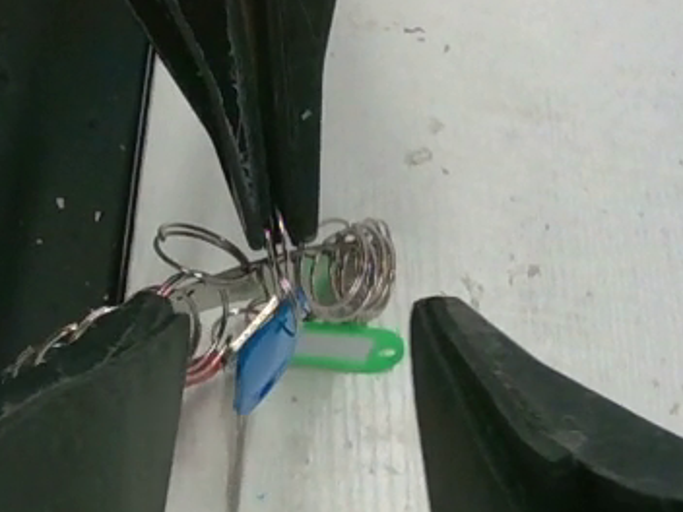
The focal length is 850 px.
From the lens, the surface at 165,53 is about 16.3 centimetres away.
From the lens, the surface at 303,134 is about 16.5 centimetres away.
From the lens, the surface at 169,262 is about 30.8 centimetres away.
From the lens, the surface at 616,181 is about 34.7 centimetres away.
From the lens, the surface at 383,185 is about 33.1 centimetres away.
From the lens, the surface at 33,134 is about 31.7 centimetres away.
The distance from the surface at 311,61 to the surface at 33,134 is 19.6 centimetres.
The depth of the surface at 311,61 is 15.8 centimetres.
